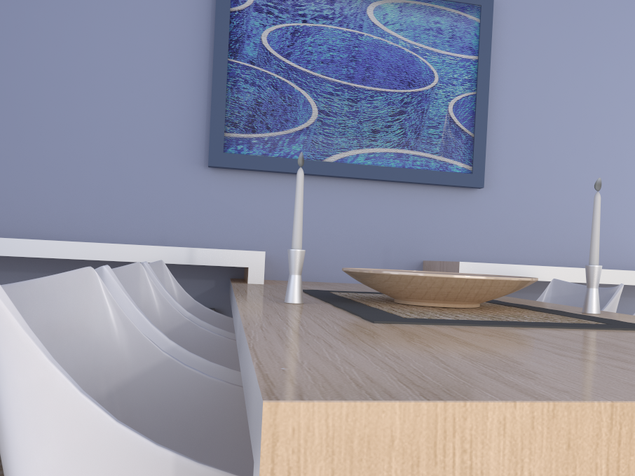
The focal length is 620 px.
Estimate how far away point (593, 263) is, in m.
1.56
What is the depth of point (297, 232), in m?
1.40
